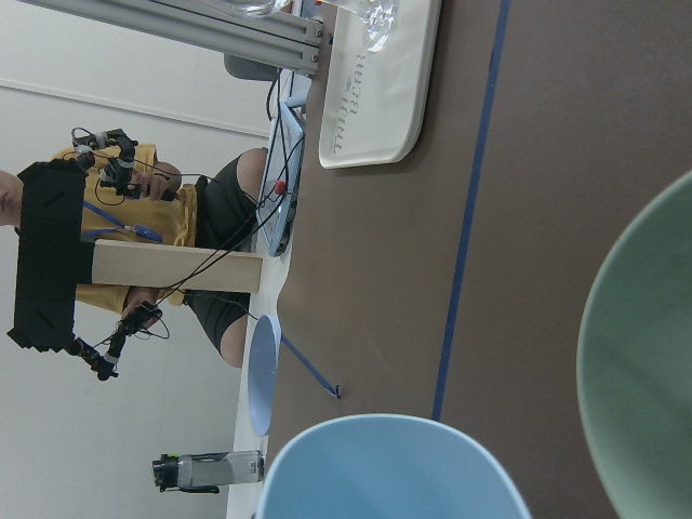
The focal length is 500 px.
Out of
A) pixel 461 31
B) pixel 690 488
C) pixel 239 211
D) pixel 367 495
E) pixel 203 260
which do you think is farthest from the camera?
pixel 239 211

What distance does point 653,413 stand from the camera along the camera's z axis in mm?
175

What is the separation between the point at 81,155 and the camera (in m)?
1.168

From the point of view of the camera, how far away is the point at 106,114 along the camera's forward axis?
2311 mm

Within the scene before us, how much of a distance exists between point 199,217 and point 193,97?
3.370ft

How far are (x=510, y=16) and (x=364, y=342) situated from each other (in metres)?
0.291

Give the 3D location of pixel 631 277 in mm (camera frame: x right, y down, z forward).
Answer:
(98, 5, 172)

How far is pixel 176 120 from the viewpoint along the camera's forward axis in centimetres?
241.8

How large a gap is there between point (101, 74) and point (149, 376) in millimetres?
1437

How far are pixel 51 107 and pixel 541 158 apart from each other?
2.491 m

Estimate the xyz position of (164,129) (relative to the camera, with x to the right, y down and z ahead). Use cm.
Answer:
(-86.9, -63.7, 240.5)

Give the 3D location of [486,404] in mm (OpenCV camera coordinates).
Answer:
(86, 88, 311)

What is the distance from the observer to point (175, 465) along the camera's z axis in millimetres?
1060

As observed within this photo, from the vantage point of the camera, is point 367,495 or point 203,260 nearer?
point 367,495

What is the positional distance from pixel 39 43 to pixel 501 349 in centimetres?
256.4

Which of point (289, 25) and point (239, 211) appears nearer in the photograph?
point (289, 25)

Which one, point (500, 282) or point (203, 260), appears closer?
point (500, 282)

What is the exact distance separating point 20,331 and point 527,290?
119.2 centimetres

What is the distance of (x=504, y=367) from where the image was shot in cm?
29.8

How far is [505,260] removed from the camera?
0.305 meters

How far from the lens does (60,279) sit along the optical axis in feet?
3.739

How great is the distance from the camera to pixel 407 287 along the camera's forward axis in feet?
1.346

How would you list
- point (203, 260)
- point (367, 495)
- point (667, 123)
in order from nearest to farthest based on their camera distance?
point (367, 495), point (667, 123), point (203, 260)
